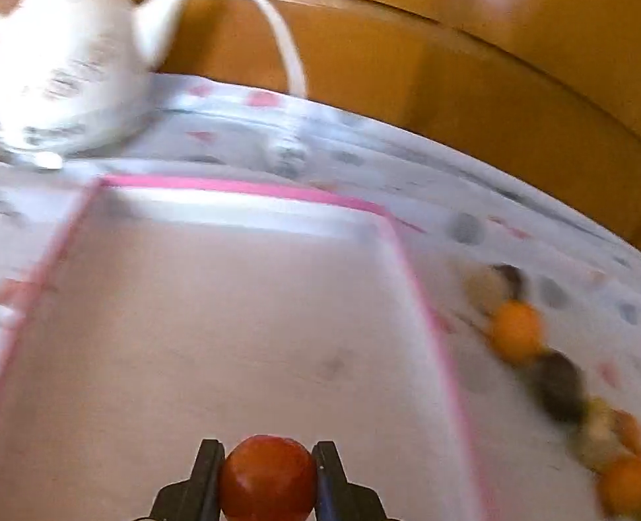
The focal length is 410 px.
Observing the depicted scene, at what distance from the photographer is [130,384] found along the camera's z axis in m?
0.154

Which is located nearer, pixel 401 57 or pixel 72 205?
pixel 72 205

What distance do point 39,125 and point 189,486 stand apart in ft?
1.045

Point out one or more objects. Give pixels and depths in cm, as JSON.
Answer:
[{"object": "small red-orange fruit", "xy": [267, 487], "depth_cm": 9.0}, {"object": "pink-rimmed tray", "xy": [428, 308], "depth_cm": 20.3}]

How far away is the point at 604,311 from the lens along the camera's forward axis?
13.35 inches

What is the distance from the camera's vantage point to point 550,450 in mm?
193

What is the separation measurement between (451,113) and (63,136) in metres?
0.395

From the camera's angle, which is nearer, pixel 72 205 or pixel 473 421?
pixel 473 421

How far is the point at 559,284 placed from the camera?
1.093 ft

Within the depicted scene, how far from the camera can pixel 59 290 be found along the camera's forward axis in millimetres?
171

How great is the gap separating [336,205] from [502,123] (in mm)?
298

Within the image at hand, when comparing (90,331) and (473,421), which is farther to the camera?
(473,421)

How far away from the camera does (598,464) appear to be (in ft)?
0.604

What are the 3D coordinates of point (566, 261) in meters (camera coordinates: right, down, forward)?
(0.235, -0.011, 0.338)

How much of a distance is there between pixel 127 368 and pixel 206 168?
0.171 metres

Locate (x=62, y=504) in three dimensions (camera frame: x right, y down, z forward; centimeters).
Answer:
(-9.4, 8.6, 10.6)

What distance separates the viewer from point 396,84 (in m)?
0.419

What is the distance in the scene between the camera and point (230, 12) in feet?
1.230
